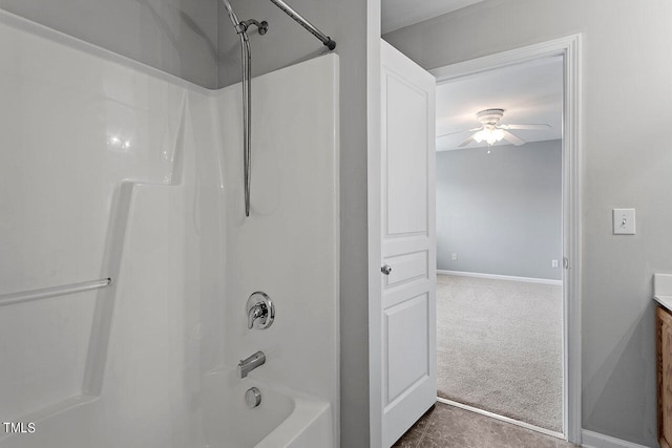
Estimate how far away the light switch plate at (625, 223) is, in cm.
170.2
